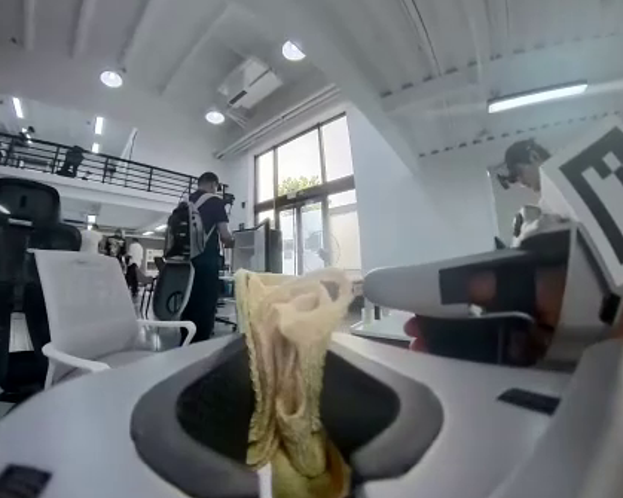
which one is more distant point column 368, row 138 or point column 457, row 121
point column 368, row 138

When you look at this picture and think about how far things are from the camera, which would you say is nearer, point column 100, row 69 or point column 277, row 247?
point column 277, row 247

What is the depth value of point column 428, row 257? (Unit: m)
roughly 3.75 m

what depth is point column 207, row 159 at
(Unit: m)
roughly 6.28 m

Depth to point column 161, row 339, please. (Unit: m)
roughly 2.35 m

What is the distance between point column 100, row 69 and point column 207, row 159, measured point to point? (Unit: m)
roughly 4.01 m

